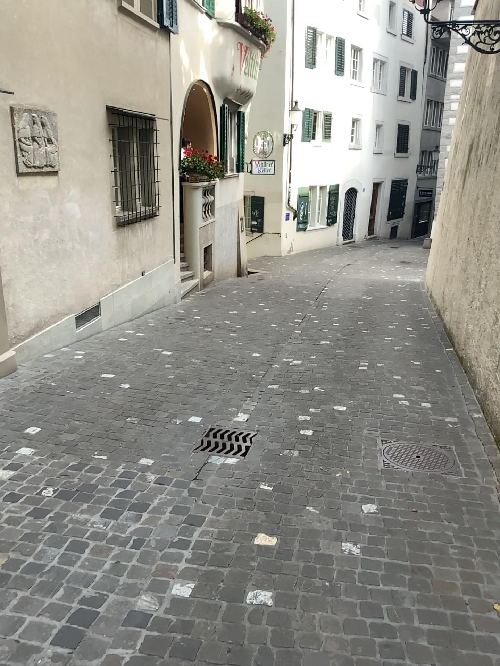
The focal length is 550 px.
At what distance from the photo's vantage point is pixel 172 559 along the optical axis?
2521 millimetres

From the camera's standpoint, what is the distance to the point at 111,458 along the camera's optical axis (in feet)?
11.5

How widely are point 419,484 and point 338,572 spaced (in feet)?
3.67

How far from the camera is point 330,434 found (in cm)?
408

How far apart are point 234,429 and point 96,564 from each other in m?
1.80

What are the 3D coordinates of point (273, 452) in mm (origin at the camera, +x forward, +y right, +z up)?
(3744, 165, -859)

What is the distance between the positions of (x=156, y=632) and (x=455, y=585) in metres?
1.27

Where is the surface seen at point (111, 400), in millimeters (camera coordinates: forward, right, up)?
(4531, -1120, -613)

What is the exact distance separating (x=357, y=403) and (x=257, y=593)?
8.53ft

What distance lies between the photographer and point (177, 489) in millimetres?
3178

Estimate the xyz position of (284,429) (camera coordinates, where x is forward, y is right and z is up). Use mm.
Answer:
(4160, 262, -778)

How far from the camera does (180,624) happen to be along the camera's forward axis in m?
2.11

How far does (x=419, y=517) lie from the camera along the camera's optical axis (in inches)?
116

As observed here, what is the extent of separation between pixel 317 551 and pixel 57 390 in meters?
2.88

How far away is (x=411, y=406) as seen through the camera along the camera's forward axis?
4676 mm

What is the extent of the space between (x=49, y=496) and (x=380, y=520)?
1767 millimetres

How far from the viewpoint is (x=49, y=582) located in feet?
7.55

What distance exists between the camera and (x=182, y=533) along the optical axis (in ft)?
8.96
